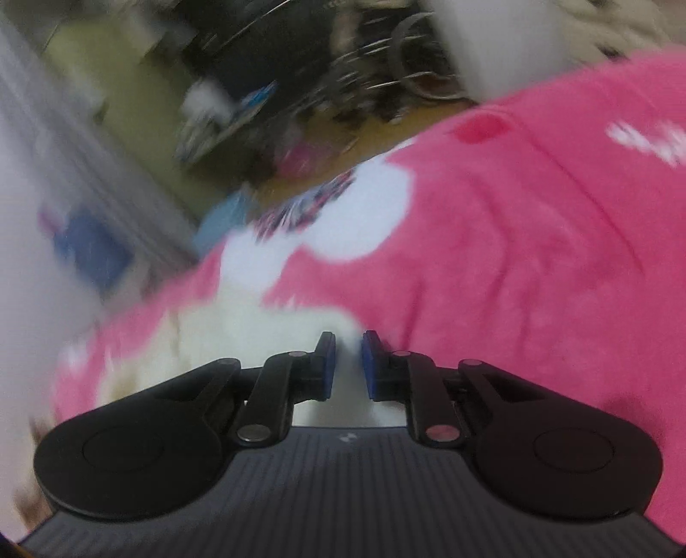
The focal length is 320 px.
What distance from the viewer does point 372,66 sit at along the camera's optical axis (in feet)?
4.507

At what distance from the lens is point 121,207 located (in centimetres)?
111.2

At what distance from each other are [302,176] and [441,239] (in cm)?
149.5

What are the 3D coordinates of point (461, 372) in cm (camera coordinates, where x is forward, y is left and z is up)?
(8.3, -3.2, -2.9)

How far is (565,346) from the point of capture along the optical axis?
10.4 cm

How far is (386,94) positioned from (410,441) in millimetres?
1745

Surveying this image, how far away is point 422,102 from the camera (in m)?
1.485

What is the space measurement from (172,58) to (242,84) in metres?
0.771

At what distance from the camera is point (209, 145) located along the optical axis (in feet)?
4.842

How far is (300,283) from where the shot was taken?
207 millimetres

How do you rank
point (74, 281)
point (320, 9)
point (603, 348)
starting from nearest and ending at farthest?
point (603, 348) → point (74, 281) → point (320, 9)

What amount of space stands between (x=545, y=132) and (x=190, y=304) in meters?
0.325

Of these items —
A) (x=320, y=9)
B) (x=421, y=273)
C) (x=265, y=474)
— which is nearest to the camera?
(x=265, y=474)

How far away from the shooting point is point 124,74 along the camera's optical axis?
3.944 ft

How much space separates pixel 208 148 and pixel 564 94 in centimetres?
166.5

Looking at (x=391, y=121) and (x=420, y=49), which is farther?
(x=391, y=121)

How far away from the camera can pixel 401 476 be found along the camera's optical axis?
0.046 metres

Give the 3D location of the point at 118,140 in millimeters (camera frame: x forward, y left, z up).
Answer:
(1084, 1044, 587)

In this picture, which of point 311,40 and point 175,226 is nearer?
point 175,226

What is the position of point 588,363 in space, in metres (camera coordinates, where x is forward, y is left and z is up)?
(0.095, -0.093, -0.037)

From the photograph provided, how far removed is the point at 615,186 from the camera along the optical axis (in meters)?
0.127

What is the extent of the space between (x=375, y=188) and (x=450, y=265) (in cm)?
9.8

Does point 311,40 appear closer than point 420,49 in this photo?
No
